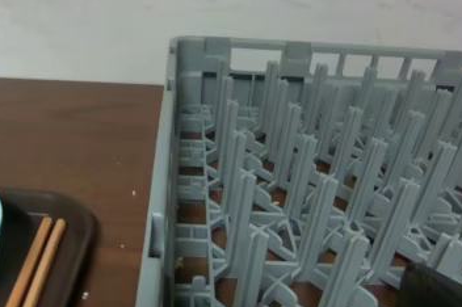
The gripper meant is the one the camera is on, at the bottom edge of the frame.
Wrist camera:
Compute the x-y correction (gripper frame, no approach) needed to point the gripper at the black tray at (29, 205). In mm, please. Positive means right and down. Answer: [-133, 128]
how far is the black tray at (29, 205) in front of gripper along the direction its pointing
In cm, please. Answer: 24.0
